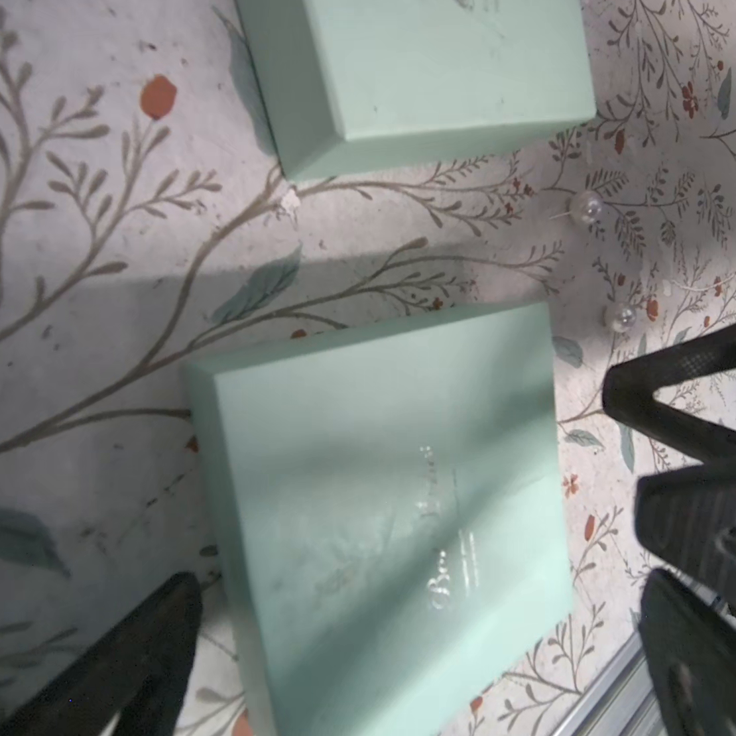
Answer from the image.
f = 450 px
The lateral move that lines the hand up with the box near (388, 496) is 6 mm left.
Relative to where the jaws point in the wrist view, the box near (388, 496) is 16 mm up.
For the fingertips to be even with the box near (388, 496), the arm must advance 10 mm.
